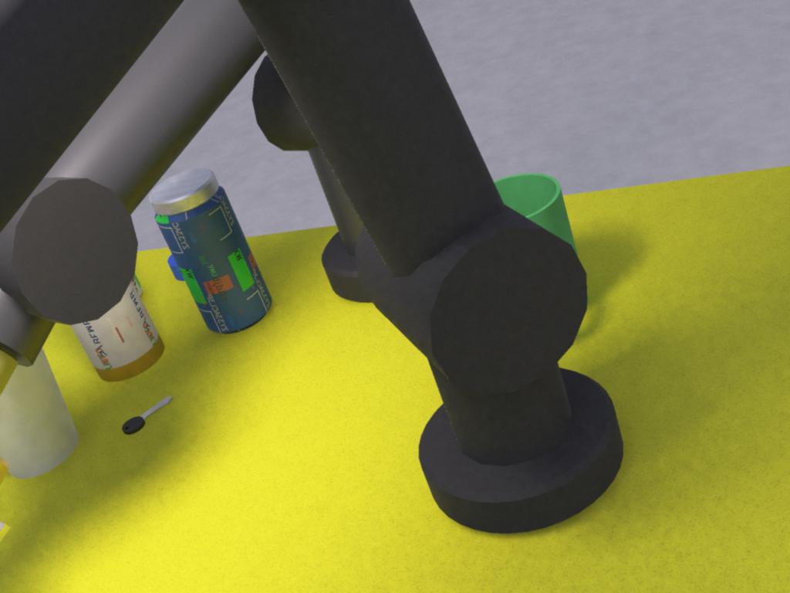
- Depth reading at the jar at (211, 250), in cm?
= 92.7
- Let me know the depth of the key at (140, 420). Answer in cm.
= 89.4
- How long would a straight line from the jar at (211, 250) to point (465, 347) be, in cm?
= 40.6
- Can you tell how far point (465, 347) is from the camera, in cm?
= 58.1
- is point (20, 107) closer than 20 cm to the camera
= nope
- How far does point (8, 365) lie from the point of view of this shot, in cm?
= 65.2
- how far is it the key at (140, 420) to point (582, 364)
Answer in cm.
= 37.9
